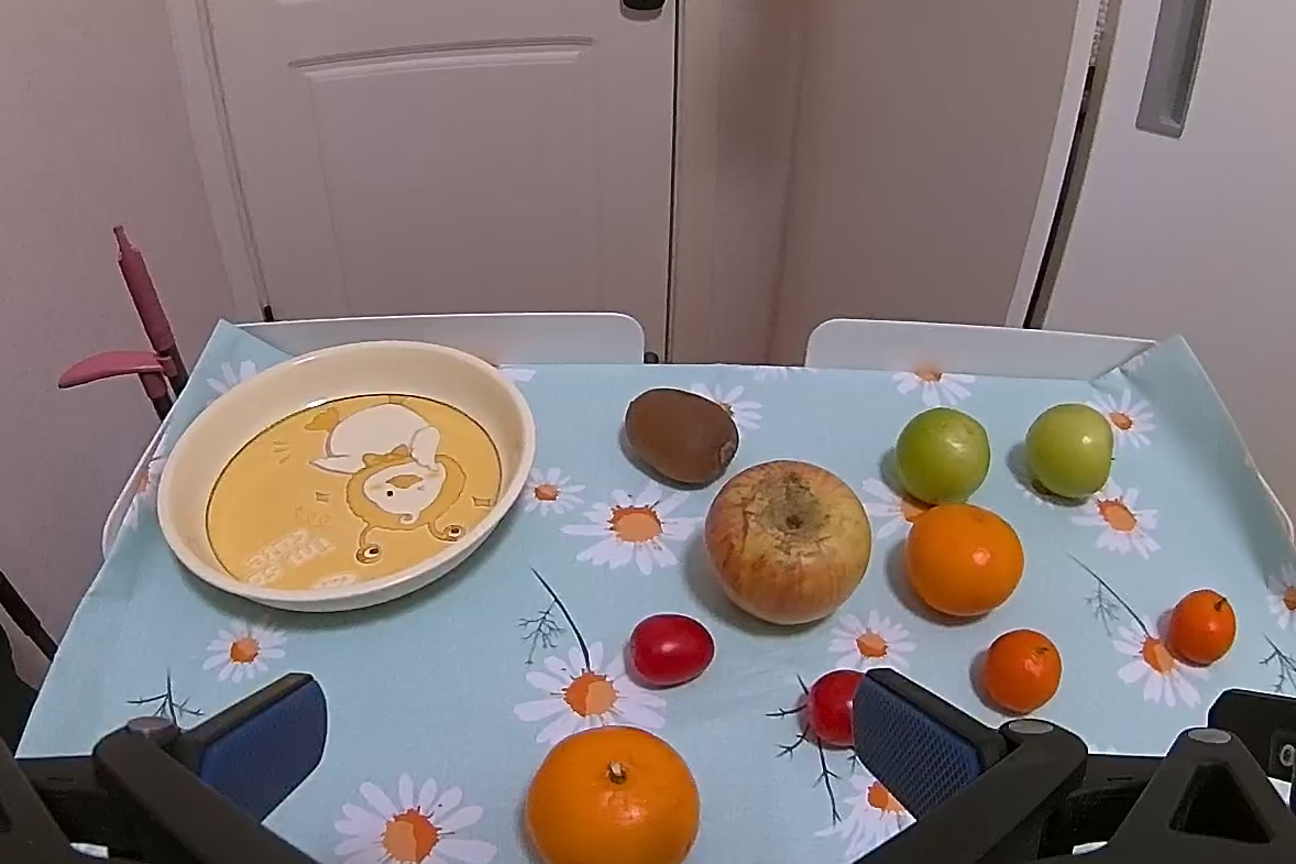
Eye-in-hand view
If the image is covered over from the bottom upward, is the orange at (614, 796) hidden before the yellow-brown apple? yes
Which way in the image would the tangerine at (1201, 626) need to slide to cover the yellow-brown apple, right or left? left
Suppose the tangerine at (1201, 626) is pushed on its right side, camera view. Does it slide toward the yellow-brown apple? yes
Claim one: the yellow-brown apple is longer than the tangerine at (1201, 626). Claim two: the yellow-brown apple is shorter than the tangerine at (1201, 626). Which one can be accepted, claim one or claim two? claim one
